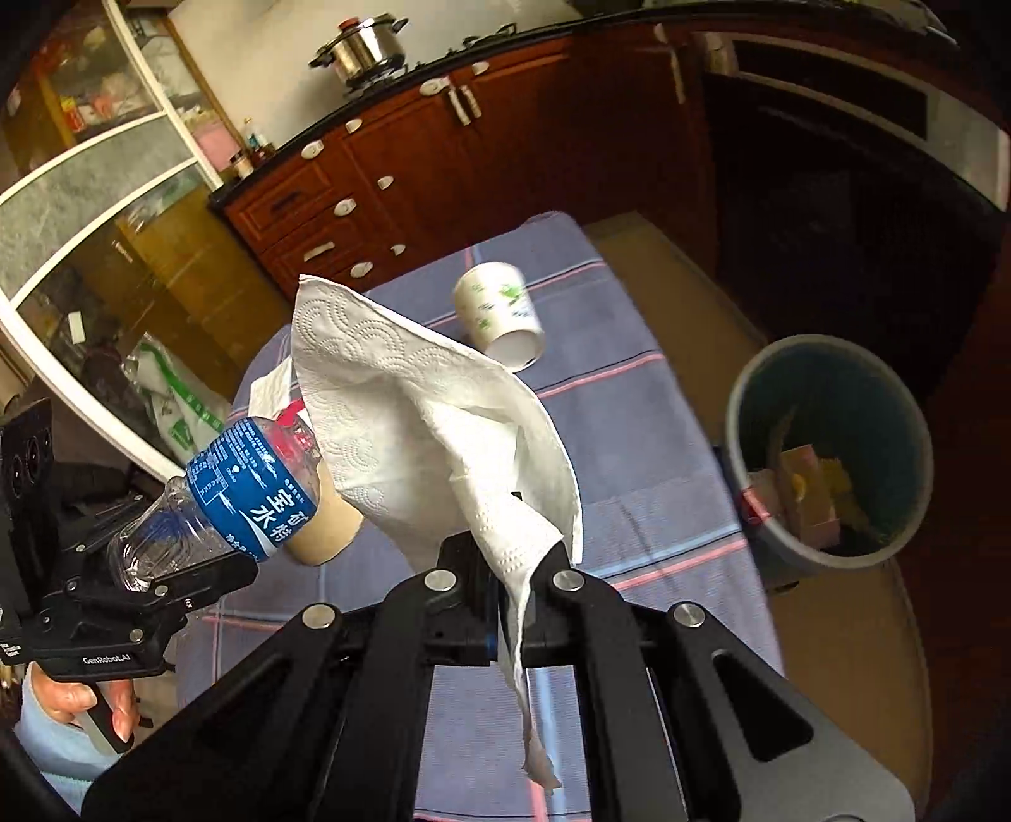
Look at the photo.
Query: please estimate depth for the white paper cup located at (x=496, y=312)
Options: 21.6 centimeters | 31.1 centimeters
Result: 31.1 centimeters
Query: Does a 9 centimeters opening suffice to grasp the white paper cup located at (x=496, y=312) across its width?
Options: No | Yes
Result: Yes
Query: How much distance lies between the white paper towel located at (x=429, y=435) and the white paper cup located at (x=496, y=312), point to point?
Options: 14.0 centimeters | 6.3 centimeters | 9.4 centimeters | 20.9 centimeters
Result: 20.9 centimeters
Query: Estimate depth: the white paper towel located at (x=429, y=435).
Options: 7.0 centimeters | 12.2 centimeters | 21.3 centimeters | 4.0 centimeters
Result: 12.2 centimeters
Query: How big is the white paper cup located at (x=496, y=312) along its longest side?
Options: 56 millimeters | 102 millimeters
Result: 102 millimeters
